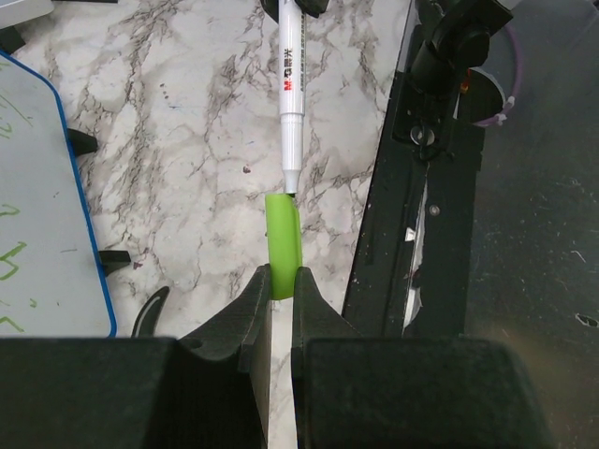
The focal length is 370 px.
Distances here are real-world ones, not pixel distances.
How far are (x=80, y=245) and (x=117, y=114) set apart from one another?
175 millimetres

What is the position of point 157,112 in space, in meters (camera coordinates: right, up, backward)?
(-0.170, 0.137, -0.428)

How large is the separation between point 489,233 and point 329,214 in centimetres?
18.3

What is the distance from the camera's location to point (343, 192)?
1.363 feet

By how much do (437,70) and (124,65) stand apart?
376mm

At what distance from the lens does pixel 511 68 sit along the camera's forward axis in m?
0.509

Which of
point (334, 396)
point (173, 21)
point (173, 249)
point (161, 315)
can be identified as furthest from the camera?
point (173, 21)

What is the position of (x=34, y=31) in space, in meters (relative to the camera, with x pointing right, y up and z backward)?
(-0.334, 0.246, -0.451)

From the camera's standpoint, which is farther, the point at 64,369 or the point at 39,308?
the point at 39,308

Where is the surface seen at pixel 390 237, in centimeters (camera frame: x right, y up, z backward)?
(9.6, -0.9, -40.2)

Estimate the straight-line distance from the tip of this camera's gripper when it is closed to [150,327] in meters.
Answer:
0.242

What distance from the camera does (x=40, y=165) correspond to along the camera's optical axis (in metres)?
0.330

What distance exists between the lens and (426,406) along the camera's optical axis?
0.031 meters

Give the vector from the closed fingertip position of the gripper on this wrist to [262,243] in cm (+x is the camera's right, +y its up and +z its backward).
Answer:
(-3.5, 0.4, -23.5)

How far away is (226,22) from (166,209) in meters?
0.278

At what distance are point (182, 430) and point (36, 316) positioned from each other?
11.16 inches

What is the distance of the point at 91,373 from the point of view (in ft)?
0.107

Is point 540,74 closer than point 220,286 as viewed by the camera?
No

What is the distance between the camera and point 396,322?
369 mm

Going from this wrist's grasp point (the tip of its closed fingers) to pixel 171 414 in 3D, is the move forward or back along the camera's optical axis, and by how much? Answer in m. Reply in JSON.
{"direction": "back", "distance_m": 0.112}

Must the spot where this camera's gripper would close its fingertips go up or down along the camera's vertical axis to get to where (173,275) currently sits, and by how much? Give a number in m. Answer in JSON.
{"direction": "down", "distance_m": 0.027}

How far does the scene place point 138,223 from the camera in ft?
1.242

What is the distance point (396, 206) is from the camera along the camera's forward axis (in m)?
0.416

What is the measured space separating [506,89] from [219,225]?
1.395 ft

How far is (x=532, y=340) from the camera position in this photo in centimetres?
37.5

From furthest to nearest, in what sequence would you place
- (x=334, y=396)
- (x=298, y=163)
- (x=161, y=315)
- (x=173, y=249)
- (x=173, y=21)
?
(x=173, y=21)
(x=173, y=249)
(x=161, y=315)
(x=298, y=163)
(x=334, y=396)

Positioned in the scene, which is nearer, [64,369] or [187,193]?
[64,369]
